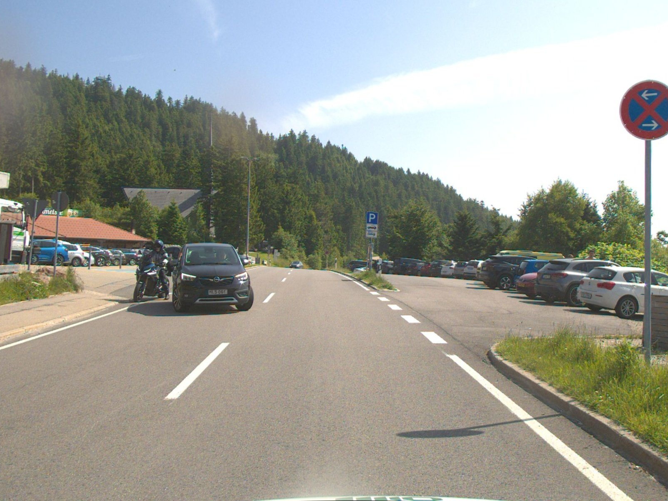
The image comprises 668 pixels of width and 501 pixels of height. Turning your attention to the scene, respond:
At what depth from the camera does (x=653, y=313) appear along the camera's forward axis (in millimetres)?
11585

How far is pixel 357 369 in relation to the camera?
8.59 m

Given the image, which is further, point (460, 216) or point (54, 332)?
point (460, 216)

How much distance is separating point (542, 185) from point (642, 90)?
54.6 m

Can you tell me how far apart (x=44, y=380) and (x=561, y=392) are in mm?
5853

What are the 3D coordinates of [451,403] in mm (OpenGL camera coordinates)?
(1185, -1471, -6794)

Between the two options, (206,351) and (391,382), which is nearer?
(391,382)

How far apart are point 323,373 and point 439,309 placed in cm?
939

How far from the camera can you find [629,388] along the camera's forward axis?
604 centimetres

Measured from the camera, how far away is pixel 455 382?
25.3ft

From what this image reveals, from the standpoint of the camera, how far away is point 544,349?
27.2 feet

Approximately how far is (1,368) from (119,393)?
8.47 feet

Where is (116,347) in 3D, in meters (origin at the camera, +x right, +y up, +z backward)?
(-3.37, -1.43, -10.57)

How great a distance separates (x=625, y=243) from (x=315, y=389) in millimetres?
30480

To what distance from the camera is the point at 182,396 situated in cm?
698

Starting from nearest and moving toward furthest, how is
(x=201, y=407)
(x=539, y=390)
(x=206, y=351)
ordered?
1. (x=201, y=407)
2. (x=539, y=390)
3. (x=206, y=351)

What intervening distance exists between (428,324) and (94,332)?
6411mm

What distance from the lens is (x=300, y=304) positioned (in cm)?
1817

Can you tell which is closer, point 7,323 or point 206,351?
point 206,351

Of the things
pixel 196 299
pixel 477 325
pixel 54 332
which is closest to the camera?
pixel 54 332

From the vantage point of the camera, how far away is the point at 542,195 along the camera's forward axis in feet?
192

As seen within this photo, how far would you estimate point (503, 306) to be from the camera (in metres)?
19.8

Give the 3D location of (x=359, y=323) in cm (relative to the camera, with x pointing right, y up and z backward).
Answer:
(52, -142, -1367)
